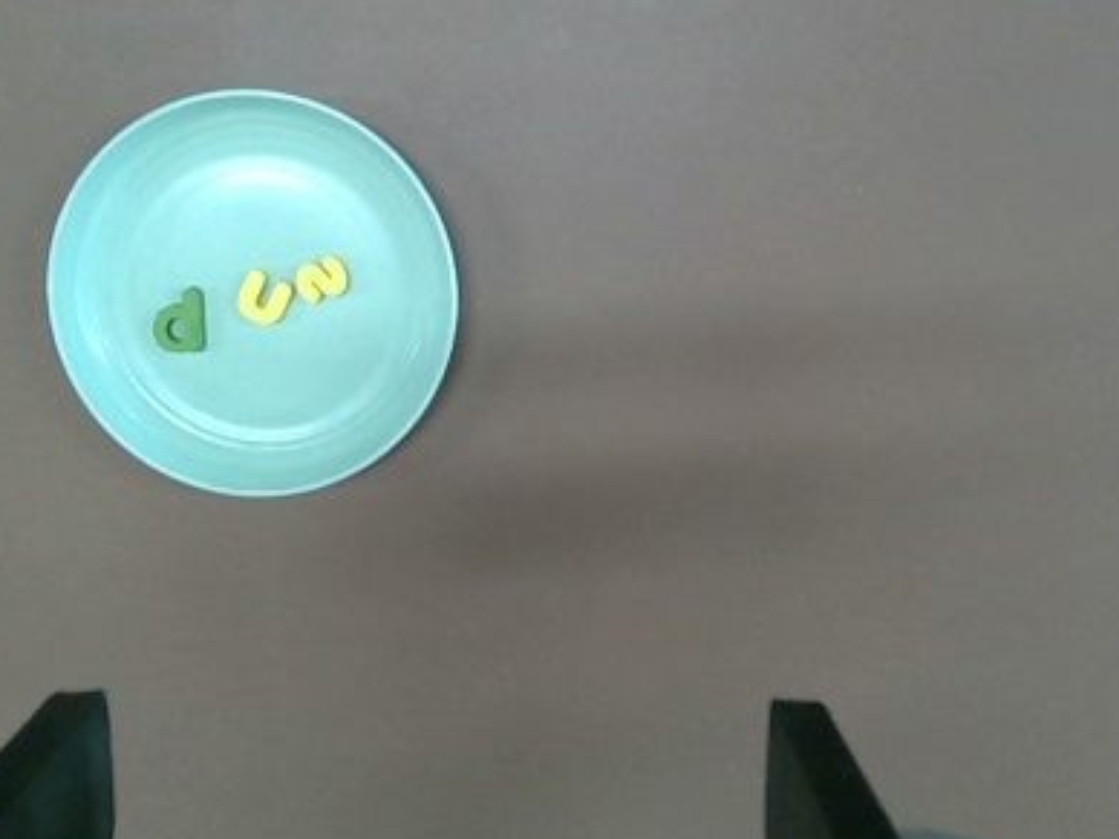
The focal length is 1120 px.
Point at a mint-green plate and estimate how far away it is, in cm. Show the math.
Location: (275, 390)
Edge pixels: (50, 292), (457, 292)
Size in the image = 457 - 50 = 407 px
Actual size ~ 19.9 cm
Depth = focal length * actual size / size in the image = 1120 * 19.9 / 407 = 54.8 cm
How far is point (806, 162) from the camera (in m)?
0.547
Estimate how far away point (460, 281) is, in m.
0.560
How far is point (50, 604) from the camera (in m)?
0.592
